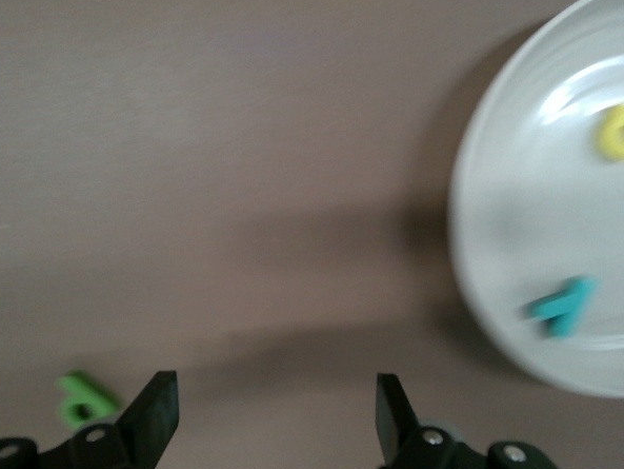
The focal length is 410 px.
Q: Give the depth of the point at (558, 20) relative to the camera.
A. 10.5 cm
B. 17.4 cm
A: B. 17.4 cm
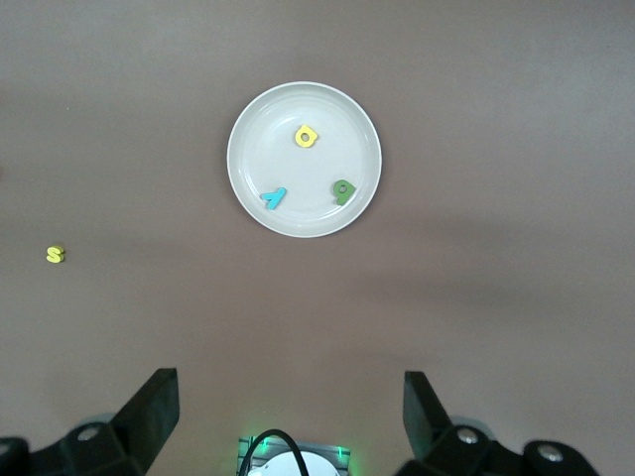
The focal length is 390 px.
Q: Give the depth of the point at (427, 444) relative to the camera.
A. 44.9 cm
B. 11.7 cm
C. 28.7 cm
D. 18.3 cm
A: B. 11.7 cm
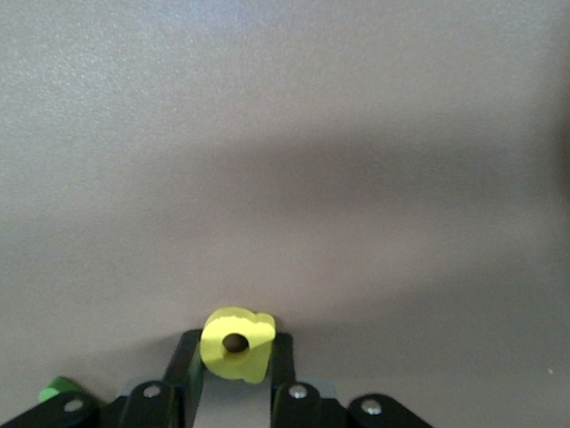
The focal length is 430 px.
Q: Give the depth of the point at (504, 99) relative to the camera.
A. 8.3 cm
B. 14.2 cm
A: B. 14.2 cm
